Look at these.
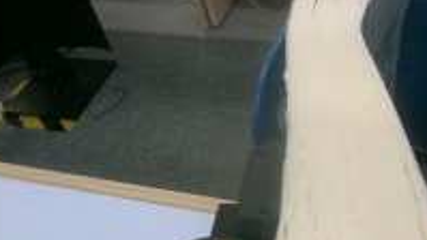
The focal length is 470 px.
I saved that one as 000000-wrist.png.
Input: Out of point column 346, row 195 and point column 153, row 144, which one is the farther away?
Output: point column 153, row 144
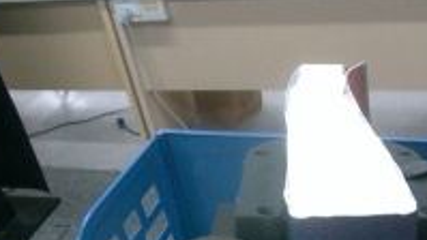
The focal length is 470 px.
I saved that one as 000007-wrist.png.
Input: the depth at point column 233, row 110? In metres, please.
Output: 1.99
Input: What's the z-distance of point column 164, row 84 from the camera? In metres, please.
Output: 1.70
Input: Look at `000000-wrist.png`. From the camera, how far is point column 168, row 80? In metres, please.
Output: 1.65
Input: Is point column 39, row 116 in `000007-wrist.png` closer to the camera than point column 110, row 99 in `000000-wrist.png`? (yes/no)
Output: No
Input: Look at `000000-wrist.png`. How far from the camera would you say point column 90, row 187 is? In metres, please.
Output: 0.53
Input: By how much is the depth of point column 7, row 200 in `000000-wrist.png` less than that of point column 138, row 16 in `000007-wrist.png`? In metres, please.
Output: 1.02
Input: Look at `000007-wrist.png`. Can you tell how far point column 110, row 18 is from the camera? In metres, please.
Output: 1.59
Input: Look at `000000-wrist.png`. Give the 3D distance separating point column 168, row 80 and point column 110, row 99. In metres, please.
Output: 0.20
